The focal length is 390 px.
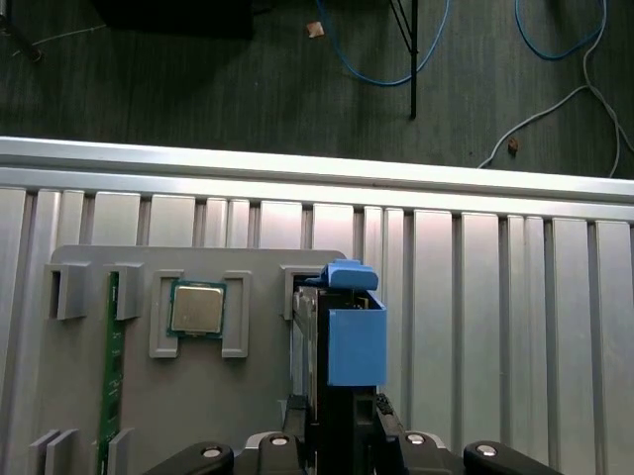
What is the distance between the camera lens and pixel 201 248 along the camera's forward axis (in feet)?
0.906

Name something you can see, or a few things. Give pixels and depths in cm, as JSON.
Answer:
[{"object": "plate", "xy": [198, 267], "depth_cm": 27.3}, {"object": "green memory stick", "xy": [111, 366], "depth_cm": 24.9}, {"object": "square processor chip", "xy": [196, 309], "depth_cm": 26.2}]

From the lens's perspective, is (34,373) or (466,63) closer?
(34,373)

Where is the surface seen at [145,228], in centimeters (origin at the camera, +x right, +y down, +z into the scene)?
(-12.5, -1.0, 28.4)

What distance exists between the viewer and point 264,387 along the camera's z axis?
272 mm

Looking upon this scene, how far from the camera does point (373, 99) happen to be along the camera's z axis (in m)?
1.193

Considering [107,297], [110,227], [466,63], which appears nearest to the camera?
[107,297]

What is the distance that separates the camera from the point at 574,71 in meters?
1.293

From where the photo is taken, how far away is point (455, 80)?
123.6 cm

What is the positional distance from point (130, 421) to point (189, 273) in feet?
0.347

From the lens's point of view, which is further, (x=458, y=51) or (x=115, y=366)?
(x=458, y=51)

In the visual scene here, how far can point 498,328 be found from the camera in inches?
12.00

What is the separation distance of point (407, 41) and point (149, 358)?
119.2cm

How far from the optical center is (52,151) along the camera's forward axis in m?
0.277

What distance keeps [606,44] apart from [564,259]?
144.9cm

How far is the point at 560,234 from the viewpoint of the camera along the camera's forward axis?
1.049 ft

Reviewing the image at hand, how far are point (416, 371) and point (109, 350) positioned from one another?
0.214 meters

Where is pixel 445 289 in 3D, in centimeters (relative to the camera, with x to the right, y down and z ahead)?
(9.9, 3.7, 30.3)
